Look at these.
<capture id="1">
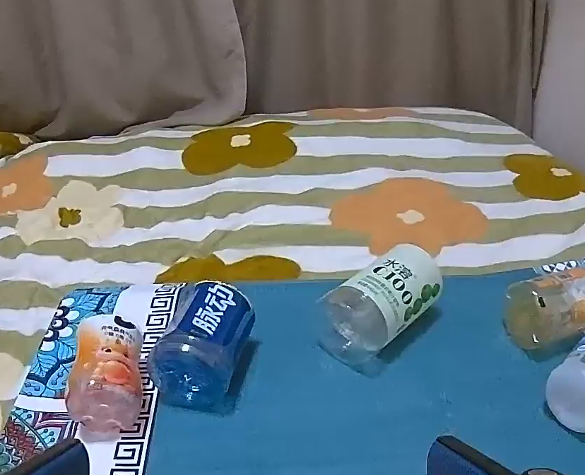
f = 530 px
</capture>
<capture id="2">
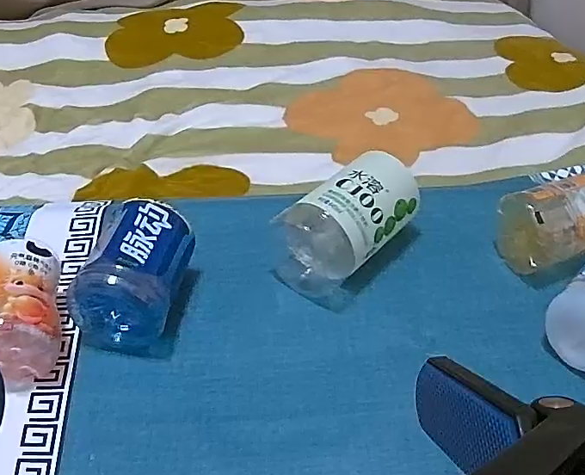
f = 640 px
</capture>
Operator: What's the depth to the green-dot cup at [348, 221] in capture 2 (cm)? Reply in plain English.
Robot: The green-dot cup at [348, 221] in capture 2 has a depth from the camera of 42.5 centimeters.
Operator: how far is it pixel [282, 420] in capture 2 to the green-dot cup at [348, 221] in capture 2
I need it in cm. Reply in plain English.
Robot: As the crow flies, pixel [282, 420] in capture 2 to the green-dot cup at [348, 221] in capture 2 is 13.7 centimeters.
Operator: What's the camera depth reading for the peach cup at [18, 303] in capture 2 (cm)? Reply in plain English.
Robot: The camera depth at the peach cup at [18, 303] in capture 2 is 36.3 centimeters.
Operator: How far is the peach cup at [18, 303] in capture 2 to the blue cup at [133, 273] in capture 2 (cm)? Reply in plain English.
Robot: The 3D distance between the peach cup at [18, 303] in capture 2 and the blue cup at [133, 273] in capture 2 comes to 7.5 centimeters.
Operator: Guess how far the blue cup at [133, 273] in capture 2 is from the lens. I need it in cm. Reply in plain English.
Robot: The distance between the lens and the blue cup at [133, 273] in capture 2 is 38.5 centimeters.
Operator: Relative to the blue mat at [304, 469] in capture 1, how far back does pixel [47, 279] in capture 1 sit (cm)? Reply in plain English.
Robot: Relative to the camera, pixel [47, 279] in capture 1 is deeper than the blue mat at [304, 469] in capture 1 by 53.3 centimeters.
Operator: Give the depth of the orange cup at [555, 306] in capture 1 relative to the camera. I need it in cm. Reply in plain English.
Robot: The estimated depth of the orange cup at [555, 306] in capture 1 from the camera is 40.6 centimeters.
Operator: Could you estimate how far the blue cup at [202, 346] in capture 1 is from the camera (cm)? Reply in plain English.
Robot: Measured from the camera, the blue cup at [202, 346] in capture 1 is 37.5 centimeters away.
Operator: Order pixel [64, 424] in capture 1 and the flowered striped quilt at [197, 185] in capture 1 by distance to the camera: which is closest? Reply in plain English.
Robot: In the depth comparison of pixel [64, 424] in capture 1 and the flowered striped quilt at [197, 185] in capture 1, the closer one is pixel [64, 424] in capture 1.
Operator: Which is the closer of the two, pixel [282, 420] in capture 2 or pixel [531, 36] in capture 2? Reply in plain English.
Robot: In the depth comparison of pixel [282, 420] in capture 2 and pixel [531, 36] in capture 2, the closer one is pixel [282, 420] in capture 2.
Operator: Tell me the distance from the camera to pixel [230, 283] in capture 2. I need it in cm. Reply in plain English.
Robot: Pixel [230, 283] in capture 2 sits 46.0 centimeters from the camera.
